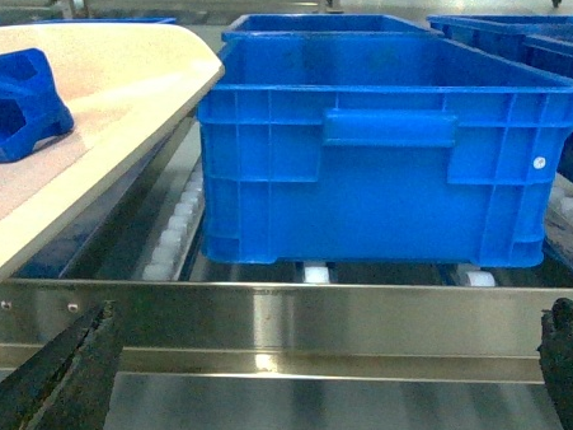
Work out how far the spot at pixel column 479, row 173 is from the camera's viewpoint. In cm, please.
Approximately 43.0 cm.
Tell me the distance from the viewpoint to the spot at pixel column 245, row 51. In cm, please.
Approximately 79.3 cm.
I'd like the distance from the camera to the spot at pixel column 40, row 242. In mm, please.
Approximately 195 mm.
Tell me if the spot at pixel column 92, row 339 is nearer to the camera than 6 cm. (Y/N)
N.
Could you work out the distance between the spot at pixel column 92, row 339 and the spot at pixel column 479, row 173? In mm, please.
Approximately 399 mm.
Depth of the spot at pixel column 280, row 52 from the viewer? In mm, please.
Approximately 794 mm.
